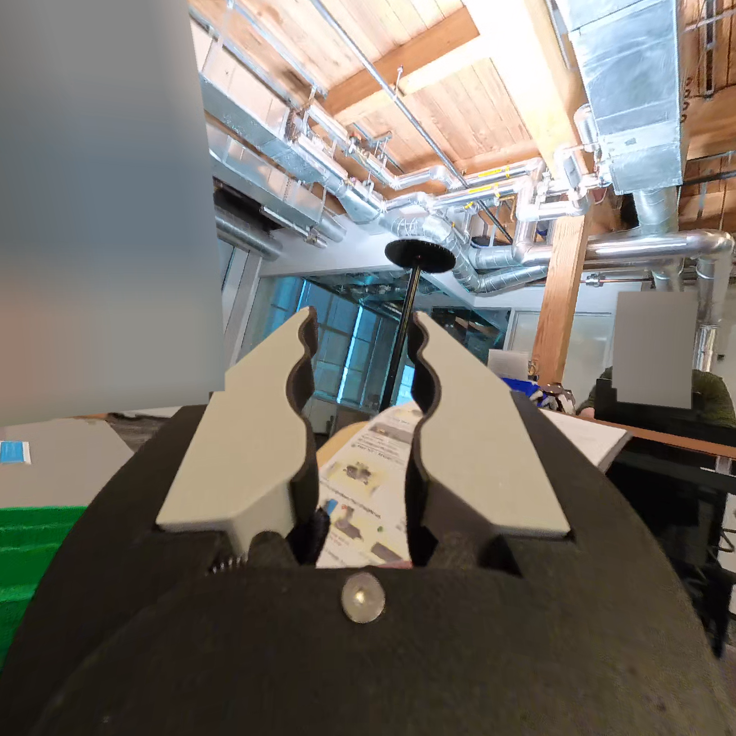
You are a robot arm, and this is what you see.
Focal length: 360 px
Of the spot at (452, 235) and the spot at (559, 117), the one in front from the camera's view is the spot at (559, 117).
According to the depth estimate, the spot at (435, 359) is 0.1 metres from the camera.
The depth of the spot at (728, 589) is 1.3 metres.
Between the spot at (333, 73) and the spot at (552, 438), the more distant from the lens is the spot at (333, 73).
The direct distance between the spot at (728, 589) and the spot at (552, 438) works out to 1.8 metres.
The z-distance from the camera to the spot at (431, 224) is 3.2 metres.
